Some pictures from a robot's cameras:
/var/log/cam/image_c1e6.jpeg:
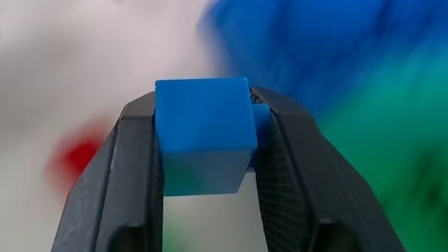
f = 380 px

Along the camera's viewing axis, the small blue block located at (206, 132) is 75 millimetres out.
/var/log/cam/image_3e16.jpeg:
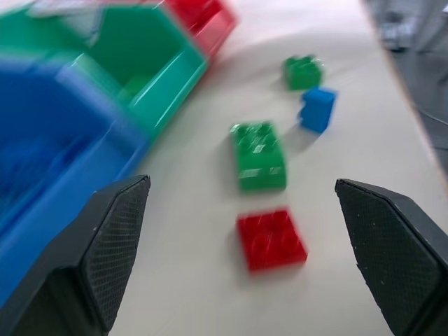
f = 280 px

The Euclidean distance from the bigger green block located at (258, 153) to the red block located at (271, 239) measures 64 millimetres.
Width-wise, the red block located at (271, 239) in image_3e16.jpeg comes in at 31 millimetres.
